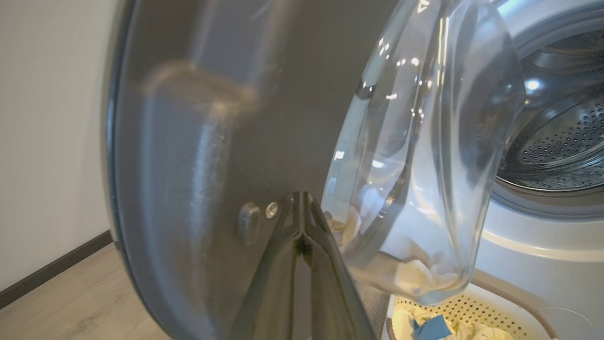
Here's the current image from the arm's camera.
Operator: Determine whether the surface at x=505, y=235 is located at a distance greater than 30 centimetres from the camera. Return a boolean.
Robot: True
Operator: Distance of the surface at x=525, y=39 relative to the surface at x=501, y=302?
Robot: Roughly 48.7 centimetres
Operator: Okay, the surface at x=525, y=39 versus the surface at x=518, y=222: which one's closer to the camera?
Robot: The surface at x=525, y=39
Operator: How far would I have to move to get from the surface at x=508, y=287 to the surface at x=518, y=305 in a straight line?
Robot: Roughly 4.7 centimetres
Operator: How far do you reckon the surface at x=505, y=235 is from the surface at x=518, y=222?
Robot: Roughly 3.8 centimetres
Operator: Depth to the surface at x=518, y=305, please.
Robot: Roughly 43.3 centimetres
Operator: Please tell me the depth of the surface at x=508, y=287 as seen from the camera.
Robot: Roughly 47.5 centimetres
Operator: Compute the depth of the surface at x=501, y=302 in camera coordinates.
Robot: Roughly 45.0 centimetres
